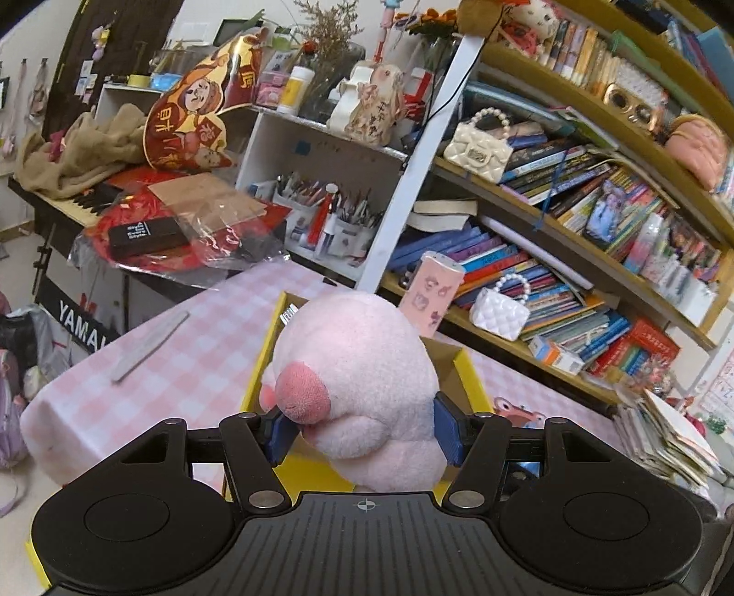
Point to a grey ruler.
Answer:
[151, 346]

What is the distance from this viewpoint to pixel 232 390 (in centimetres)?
37.6

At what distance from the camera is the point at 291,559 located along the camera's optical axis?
4.4cm

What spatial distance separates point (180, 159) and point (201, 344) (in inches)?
23.08

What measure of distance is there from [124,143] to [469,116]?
86.5 cm

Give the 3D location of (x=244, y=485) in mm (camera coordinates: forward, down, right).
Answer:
(64, 36, -27)

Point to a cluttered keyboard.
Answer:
[82, 202]

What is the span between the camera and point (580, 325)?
741mm

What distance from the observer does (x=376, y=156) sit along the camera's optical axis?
0.919 meters

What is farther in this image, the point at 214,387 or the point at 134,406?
the point at 214,387

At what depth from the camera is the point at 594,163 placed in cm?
58.5

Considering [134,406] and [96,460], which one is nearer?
[96,460]

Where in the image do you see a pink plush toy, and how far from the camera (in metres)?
[353, 367], 0.118 metres

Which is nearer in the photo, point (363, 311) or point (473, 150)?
point (363, 311)

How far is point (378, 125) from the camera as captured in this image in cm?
62.5

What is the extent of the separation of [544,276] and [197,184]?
2.775ft

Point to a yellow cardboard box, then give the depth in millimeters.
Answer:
(468, 372), 389 millimeters

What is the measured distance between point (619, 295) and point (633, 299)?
6.7cm

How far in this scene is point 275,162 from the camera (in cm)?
88.4

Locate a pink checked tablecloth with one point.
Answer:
(183, 353)

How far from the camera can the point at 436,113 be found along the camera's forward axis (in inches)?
22.46

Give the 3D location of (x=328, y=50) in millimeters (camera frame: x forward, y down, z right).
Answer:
(667, -670, -101)
